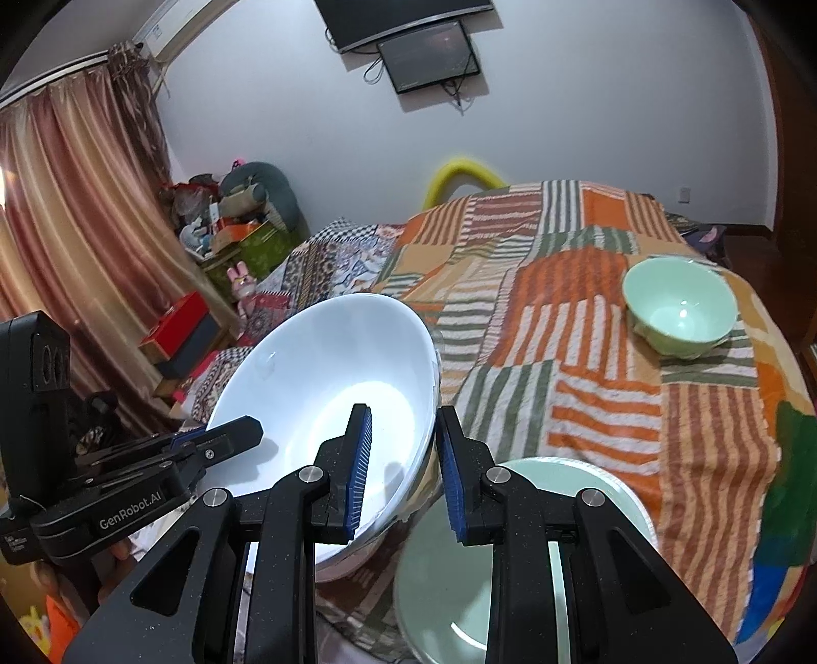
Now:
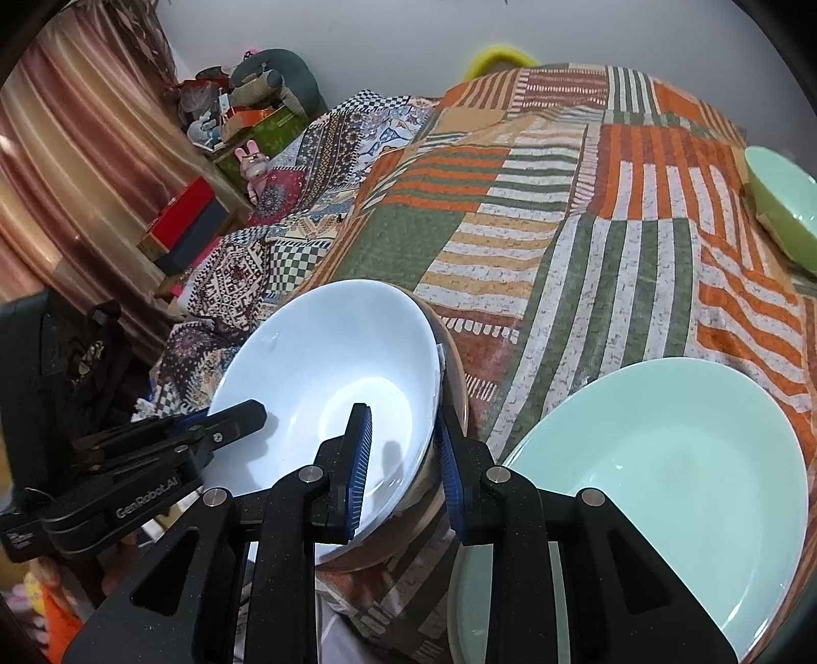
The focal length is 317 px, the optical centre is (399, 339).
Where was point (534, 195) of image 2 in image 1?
[455, 348]
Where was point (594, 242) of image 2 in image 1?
[485, 388]
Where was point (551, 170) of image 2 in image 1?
[470, 325]
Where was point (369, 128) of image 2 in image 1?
[343, 259]
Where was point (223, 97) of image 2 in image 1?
[214, 206]
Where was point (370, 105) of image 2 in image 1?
[344, 235]
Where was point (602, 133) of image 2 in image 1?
[516, 279]
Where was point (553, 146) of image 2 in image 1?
[475, 301]
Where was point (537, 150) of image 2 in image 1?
[463, 306]
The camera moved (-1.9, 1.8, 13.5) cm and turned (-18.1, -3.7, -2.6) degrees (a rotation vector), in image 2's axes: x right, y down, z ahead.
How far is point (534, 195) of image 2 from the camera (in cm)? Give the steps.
In image 1: (455, 348)
Lens distortion: too large to triangulate
Depth by eye ≈ 23.3 cm
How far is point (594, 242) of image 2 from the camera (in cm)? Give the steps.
In image 1: (485, 388)
Lens distortion: too large to triangulate
Depth by eye ≈ 16.8 cm
